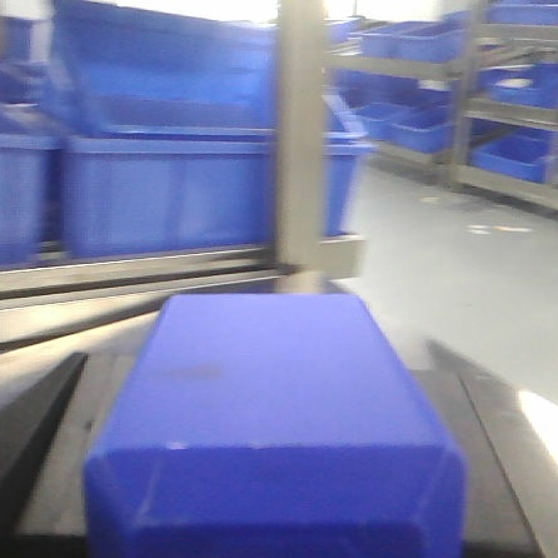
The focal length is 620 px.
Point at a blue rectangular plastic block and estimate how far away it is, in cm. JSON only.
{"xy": [273, 449], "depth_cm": 6.9}
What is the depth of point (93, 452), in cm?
6.9
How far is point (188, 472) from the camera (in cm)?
6.8
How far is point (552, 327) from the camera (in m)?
2.24
